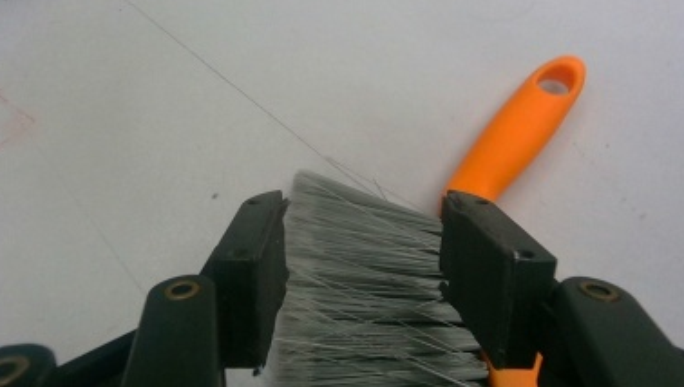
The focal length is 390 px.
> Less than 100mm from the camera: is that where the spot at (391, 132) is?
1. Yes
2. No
2
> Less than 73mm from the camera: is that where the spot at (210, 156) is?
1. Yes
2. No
2
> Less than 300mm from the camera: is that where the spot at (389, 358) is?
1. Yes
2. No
1
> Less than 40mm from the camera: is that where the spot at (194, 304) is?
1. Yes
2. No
2
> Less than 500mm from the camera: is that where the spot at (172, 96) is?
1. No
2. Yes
2
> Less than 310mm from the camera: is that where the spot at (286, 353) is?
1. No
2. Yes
2
